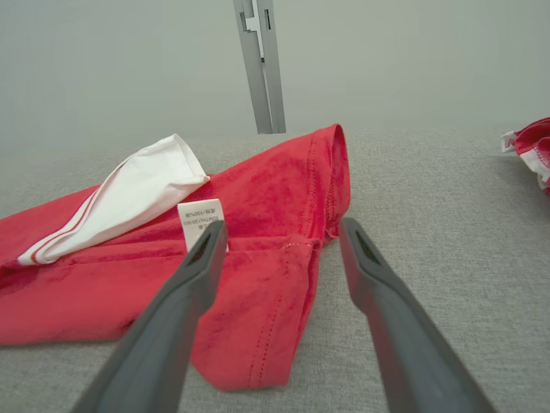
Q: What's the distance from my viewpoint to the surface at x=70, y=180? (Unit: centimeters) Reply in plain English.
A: The distance between the lens and the surface at x=70, y=180 is 34.4 centimeters.
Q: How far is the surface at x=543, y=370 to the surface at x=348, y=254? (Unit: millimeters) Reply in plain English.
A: The straight-line distance between the surface at x=543, y=370 and the surface at x=348, y=254 is 130 millimeters.
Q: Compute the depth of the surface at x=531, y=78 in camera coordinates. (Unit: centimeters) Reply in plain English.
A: The distance between the lens and the surface at x=531, y=78 is 54.2 centimeters.
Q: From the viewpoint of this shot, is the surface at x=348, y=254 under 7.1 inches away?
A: Yes
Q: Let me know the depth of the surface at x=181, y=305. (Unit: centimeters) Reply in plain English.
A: The depth of the surface at x=181, y=305 is 7.1 centimeters.
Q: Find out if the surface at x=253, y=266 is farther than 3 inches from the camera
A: Yes
